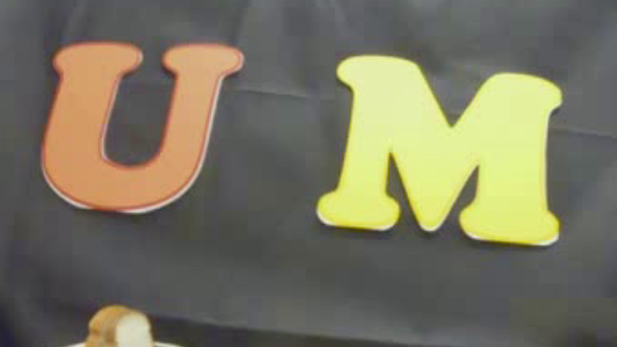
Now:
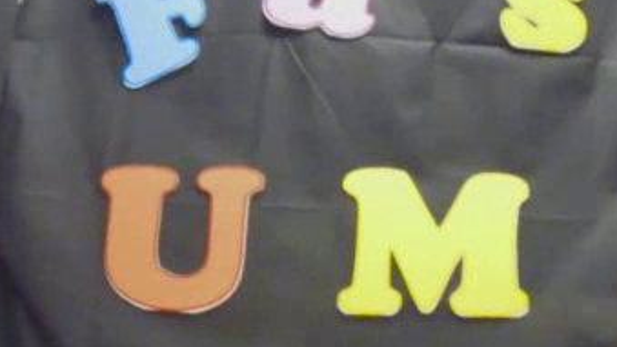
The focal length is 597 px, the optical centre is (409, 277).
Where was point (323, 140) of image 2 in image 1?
[318, 23]
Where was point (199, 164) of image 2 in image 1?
[169, 42]
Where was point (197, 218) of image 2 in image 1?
[157, 101]
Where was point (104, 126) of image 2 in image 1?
[70, 5]
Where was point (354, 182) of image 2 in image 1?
[351, 70]
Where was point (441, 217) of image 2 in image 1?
[454, 116]
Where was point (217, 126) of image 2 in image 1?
[197, 5]
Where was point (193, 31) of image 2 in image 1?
out of view
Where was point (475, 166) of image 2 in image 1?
[499, 65]
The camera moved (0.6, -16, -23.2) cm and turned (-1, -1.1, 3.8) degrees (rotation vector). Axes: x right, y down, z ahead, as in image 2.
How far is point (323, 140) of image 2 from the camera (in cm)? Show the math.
Same point in image 1: (318, 23)
Lens distortion: too large to triangulate
Estimated depth ≈ 104.2 cm
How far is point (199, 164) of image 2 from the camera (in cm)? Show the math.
Same point in image 1: (169, 42)
Lens distortion: too large to triangulate
Estimated depth ≈ 103.1 cm
